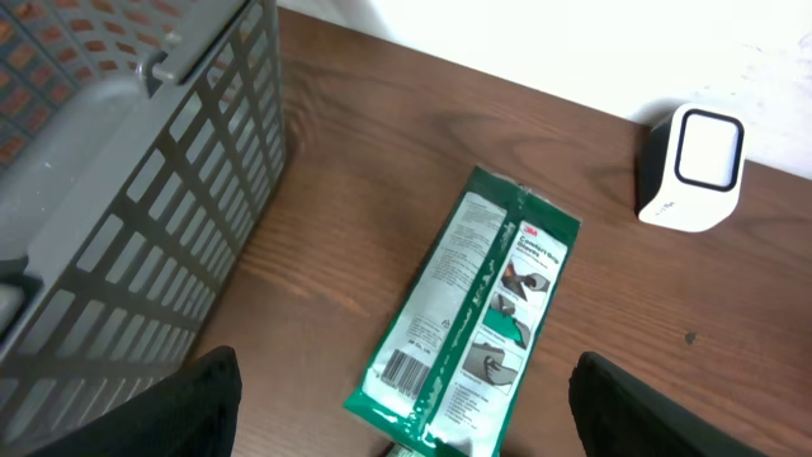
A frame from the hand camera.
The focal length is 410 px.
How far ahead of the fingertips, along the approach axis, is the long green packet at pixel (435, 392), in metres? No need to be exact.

0.19

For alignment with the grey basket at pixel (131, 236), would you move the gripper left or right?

left

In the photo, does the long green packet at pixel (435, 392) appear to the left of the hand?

No.

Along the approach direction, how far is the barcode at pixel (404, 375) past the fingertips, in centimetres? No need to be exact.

20

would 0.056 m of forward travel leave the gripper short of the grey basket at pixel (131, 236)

Yes.

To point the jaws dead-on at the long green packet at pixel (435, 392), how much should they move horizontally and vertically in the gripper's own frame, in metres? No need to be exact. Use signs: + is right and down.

0.02, 0.22

